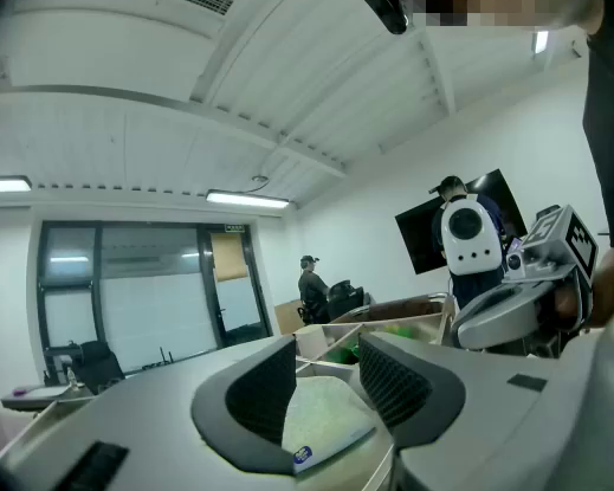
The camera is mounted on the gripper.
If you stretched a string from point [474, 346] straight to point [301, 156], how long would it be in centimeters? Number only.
251
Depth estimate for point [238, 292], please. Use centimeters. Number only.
301
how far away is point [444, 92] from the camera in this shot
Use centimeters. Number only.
139
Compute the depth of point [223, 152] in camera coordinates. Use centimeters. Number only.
195
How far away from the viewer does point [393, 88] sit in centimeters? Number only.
150
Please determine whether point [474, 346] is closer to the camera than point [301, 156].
Yes.
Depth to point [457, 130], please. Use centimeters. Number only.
179
